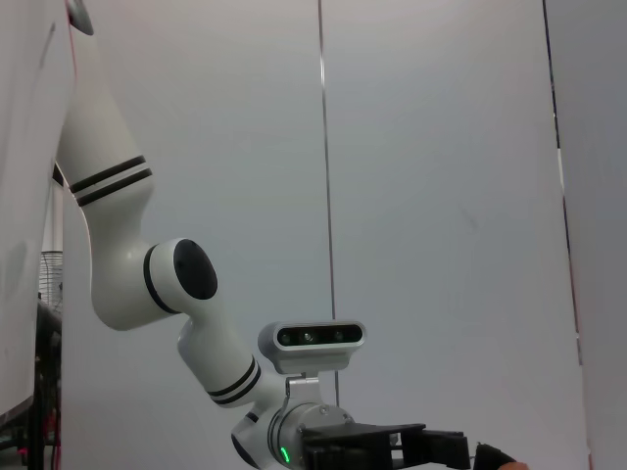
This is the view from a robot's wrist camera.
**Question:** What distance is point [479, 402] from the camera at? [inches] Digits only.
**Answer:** 36.6

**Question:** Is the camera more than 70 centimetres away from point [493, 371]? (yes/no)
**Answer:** Yes.

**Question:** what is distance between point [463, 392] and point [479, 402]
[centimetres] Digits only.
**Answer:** 3.0

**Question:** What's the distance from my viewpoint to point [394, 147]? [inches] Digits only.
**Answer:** 37.3

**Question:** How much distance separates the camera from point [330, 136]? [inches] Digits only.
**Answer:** 36.5

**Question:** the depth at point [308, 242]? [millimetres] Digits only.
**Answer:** 904

